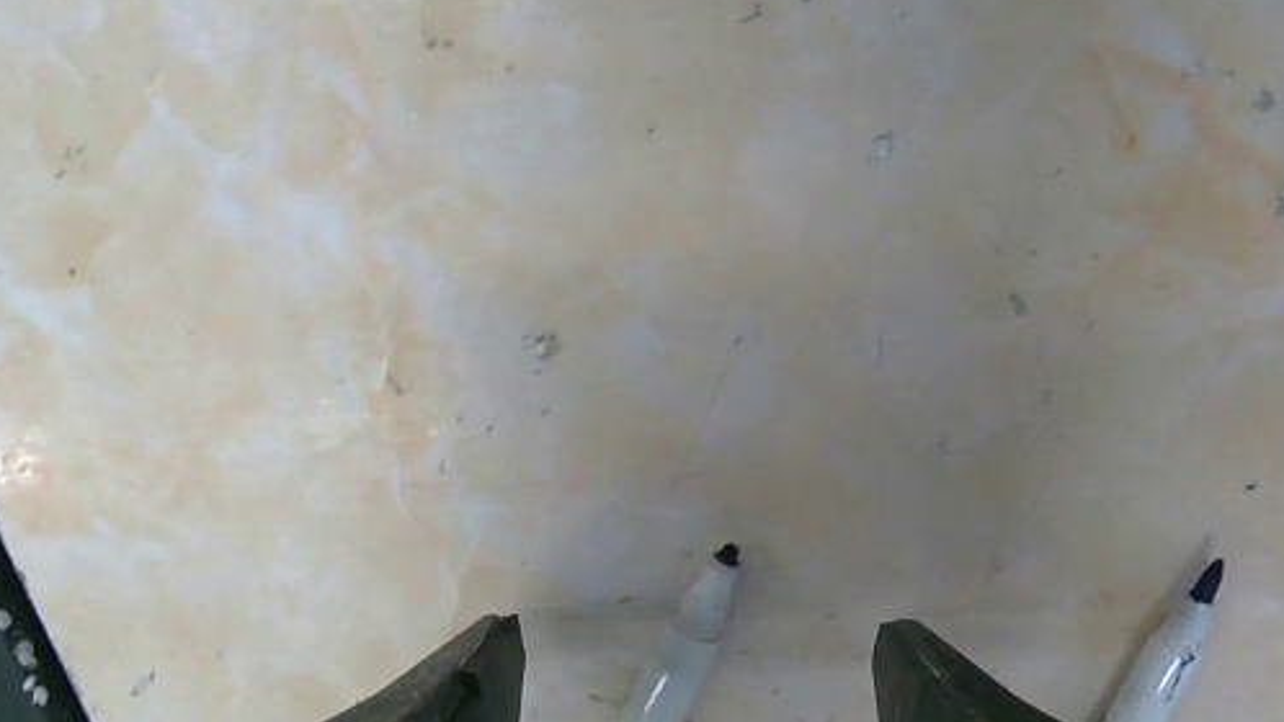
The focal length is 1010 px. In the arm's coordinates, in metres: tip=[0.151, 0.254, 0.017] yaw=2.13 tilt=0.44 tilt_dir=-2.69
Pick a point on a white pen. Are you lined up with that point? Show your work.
White pen: pixel (666, 687)
Where the gripper would land: (699, 596)
Error right in the image ≈ -0.006 m
Error up in the image ≈ -0.017 m
Image right, in the arm's axes = (cos(yaw), sin(yaw)) = (cos(2.13), sin(2.13)) = (-0.531, 0.848)
Image up, in the arm's axes = (-sin(yaw), cos(yaw)) = (-0.848, -0.531)
Move = error right × image right + error up × image up = -0.006 × (-0.531, 0.848) + (-0.017) × (-0.848, -0.531) = (0.018, 0.004) m
New position = tip + move = (0.151, 0.254) + (0.018, 0.004) = (0.169, 0.258) m
Distance to move = √(0.018² + 0.004²) = 0.018 m
Lined up (within 0.02 m)? 0.018 < 0.02, so yes
